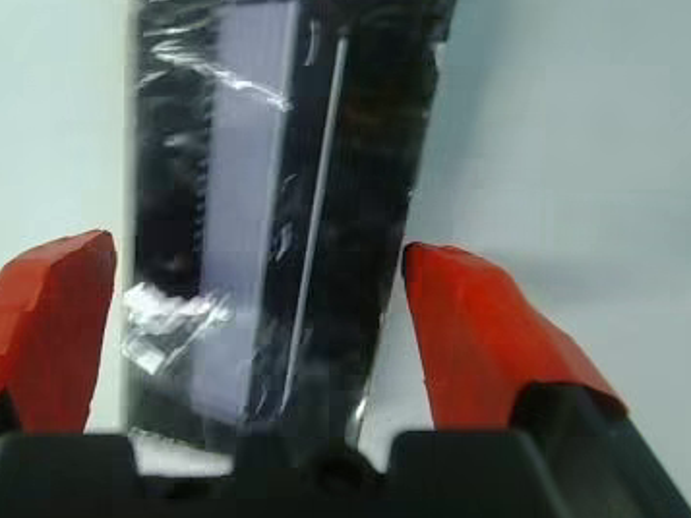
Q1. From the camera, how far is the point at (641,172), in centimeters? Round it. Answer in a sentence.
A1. Seen from the camera, the point at (641,172) lies at a depth of 14 cm.

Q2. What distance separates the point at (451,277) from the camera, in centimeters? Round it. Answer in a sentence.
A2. The distance from the camera to the point at (451,277) is 11 cm.

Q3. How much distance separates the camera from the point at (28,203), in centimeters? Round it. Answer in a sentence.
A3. In this image, the depth of the point at (28,203) is roughly 15 cm.

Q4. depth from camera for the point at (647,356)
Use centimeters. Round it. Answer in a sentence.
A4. The point at (647,356) is at a depth of 16 cm.

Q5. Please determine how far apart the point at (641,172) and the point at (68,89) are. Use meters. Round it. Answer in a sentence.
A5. distance from the point at (641,172) to the point at (68,89) is roughly 0.14 m

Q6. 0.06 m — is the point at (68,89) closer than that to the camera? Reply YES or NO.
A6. NO

